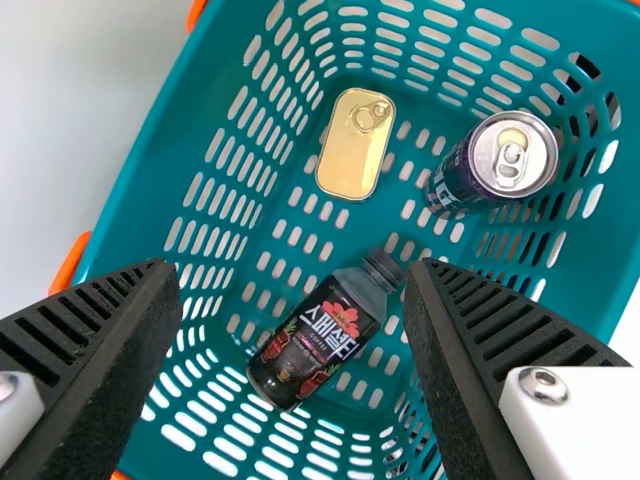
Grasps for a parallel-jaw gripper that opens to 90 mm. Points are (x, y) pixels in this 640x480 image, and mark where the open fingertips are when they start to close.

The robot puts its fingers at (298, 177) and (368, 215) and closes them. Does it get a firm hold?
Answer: No

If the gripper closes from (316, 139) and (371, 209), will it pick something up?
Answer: No

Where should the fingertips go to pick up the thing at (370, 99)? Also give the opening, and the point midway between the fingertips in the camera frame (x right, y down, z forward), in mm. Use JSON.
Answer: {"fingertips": [[321, 135], [392, 170]], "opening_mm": 78, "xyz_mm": [35, -79, 380]}

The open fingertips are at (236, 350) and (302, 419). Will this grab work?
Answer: No

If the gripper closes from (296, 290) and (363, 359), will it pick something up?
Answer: Yes

